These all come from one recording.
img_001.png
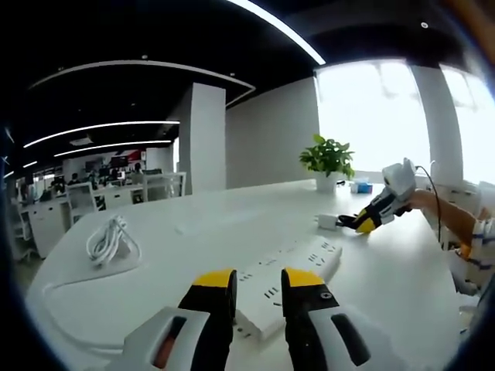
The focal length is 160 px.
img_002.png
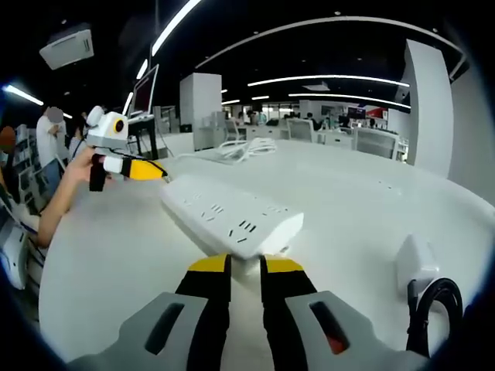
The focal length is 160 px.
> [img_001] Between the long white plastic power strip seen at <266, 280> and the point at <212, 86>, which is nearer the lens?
the long white plastic power strip seen at <266, 280>
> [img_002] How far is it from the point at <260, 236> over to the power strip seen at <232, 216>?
0.04 m
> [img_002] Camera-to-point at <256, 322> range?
0.09 m
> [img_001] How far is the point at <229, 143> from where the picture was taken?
3.76 m
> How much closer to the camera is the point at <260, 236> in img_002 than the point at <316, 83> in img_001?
1.98 m
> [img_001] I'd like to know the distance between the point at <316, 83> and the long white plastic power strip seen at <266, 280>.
2.92 m
